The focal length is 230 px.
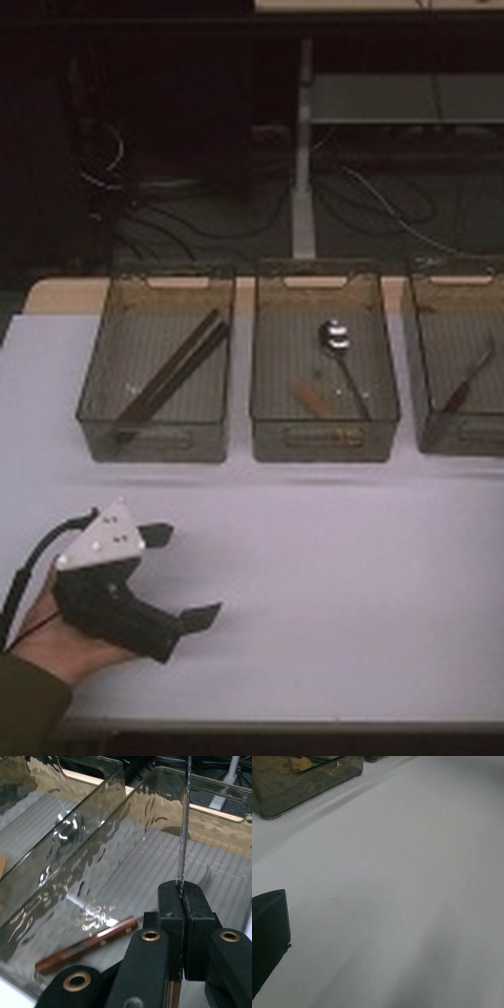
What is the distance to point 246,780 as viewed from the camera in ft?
4.744

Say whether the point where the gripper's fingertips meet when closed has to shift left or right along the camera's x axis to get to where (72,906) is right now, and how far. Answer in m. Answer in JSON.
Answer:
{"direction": "left", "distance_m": 0.076}

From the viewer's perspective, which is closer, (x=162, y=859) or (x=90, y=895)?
(x=90, y=895)

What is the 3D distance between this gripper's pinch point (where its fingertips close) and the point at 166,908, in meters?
0.031

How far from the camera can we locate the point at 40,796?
0.385 meters

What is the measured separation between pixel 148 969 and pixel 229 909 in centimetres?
20.9

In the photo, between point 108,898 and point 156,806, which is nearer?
point 108,898

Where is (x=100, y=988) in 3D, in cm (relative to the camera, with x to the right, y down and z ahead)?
(-0.6, 2.5, 5.5)

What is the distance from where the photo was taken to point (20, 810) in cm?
36.5

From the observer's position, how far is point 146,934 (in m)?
0.071

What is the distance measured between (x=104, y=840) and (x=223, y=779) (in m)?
1.546

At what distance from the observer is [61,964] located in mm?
216

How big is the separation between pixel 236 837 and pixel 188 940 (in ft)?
0.796

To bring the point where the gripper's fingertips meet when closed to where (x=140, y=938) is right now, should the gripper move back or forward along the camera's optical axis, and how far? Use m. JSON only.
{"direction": "back", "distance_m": 0.042}

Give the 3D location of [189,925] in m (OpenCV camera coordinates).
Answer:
(0.021, 0.015, 0.075)

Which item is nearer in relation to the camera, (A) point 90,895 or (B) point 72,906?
(B) point 72,906

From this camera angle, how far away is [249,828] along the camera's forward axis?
257 mm

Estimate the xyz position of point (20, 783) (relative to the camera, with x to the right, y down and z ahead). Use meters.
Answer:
(-0.152, -0.143, 0.352)

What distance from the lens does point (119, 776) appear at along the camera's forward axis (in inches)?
11.21

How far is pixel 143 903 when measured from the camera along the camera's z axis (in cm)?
25.4

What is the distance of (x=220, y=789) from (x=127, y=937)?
7.51 inches

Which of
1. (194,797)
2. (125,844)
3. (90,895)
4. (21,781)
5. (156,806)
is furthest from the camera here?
(194,797)

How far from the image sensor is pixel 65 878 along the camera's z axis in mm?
212

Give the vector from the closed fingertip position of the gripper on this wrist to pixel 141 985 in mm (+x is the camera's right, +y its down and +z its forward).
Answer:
(-19, 16, -60)

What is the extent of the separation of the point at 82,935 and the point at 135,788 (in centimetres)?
16.9

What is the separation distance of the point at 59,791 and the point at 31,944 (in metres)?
0.270

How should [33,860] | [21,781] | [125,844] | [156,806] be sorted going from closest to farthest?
[33,860] → [125,844] → [156,806] → [21,781]
